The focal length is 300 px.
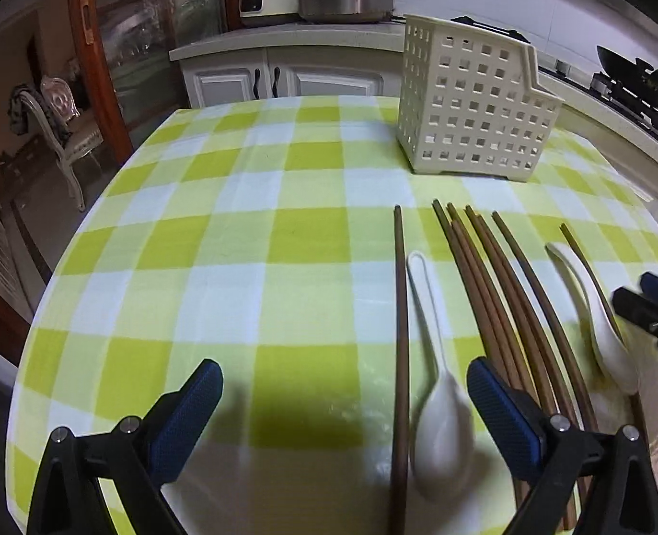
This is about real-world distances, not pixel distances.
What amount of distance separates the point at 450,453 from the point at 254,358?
0.374ft

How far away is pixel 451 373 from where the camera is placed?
0.15 metres

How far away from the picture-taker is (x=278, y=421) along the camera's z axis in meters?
0.14

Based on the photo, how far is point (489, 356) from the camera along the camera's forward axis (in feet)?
0.49

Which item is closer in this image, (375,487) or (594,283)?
(375,487)

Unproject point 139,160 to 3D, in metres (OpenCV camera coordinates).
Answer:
(-0.258, -0.145, 0.322)

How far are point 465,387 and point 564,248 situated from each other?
154 millimetres

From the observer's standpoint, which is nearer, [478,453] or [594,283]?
[478,453]

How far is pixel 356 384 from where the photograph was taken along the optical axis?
5.76 inches

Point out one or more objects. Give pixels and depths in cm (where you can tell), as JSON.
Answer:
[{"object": "white perforated utensil basket", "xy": [476, 106], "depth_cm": 20.4}, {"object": "black wok", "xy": [639, 77]}, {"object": "chair", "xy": [80, 140]}, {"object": "green-checked table", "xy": [232, 231], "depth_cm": 22.2}, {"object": "single chopstick", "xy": [399, 347], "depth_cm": 15.9}]

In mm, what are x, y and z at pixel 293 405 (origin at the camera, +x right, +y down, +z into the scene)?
(-19, 71, 140)

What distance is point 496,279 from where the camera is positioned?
18.6 cm

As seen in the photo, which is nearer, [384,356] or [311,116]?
[384,356]

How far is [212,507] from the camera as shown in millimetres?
104

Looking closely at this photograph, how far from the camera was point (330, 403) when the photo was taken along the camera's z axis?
0.460 ft

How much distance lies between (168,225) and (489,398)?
25.9cm

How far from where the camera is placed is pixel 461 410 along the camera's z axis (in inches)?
4.66

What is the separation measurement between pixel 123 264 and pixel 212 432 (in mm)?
162
